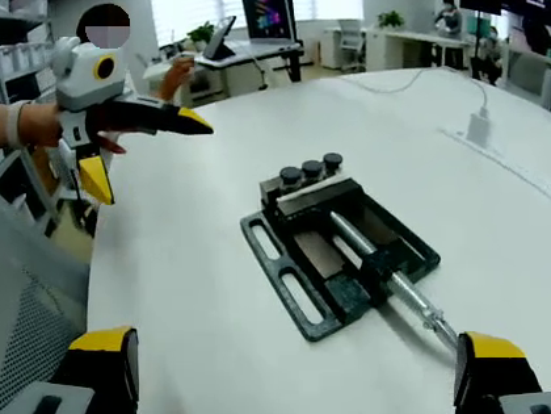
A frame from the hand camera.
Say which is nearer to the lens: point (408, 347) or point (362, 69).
Closer: point (408, 347)
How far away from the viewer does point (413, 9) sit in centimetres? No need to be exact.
About 414 cm from the camera.
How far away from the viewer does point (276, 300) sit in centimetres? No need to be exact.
The camera is 21 cm from point (276, 300).
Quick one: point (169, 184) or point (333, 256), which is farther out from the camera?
It's point (169, 184).
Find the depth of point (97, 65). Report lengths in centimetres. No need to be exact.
Estimated at 21 cm.
